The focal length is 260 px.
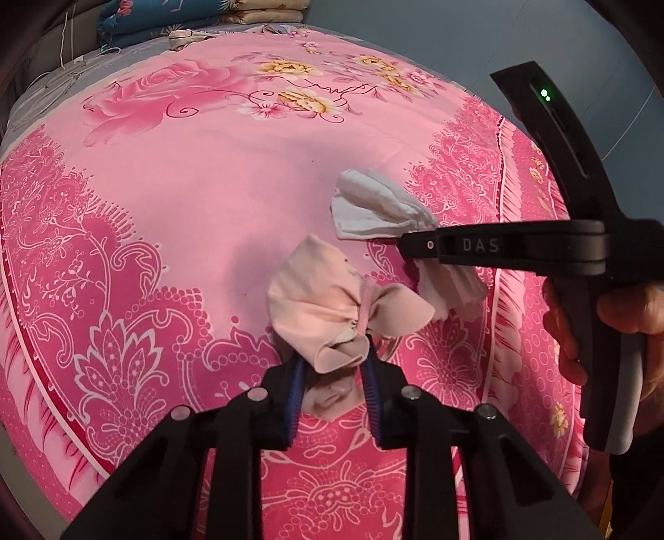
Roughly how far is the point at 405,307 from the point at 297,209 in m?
0.12

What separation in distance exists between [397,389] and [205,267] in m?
0.12

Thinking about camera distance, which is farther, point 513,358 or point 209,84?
point 209,84

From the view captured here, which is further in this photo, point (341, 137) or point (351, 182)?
point (341, 137)

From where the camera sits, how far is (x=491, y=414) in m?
0.06

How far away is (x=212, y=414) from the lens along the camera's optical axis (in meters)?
0.07

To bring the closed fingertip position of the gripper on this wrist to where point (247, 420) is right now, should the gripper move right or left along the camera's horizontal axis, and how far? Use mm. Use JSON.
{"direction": "left", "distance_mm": 25}

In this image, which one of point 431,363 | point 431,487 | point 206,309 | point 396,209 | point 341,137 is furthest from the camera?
point 341,137

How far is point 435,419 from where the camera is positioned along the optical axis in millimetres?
63

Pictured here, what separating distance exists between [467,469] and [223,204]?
0.20 m

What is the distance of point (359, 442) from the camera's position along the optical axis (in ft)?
0.38

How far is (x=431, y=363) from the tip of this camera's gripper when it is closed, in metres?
0.07

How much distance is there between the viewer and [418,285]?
0.17 metres

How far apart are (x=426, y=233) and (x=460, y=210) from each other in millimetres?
140

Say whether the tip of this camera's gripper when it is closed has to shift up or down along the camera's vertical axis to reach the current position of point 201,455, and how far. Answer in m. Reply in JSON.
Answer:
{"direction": "down", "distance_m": 0.019}

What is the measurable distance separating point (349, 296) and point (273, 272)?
0.06 m

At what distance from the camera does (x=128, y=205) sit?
5.61 inches

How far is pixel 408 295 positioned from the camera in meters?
0.10

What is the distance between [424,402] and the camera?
7.1 cm

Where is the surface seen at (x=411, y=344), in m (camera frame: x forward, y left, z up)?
(0.152, -0.050, -0.039)

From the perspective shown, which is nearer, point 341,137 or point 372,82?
point 341,137

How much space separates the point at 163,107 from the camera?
21.4 cm

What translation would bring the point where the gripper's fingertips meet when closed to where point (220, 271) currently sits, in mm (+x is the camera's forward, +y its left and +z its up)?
(13, 67, 42)

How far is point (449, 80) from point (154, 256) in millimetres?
1527

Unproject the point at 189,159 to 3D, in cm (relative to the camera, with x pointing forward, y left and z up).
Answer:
(18.2, 12.7, 10.9)

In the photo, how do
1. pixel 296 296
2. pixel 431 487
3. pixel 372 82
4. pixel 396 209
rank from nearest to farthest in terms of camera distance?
1. pixel 431 487
2. pixel 296 296
3. pixel 396 209
4. pixel 372 82

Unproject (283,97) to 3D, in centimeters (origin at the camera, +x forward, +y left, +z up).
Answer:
(28.1, 6.7, 25.5)
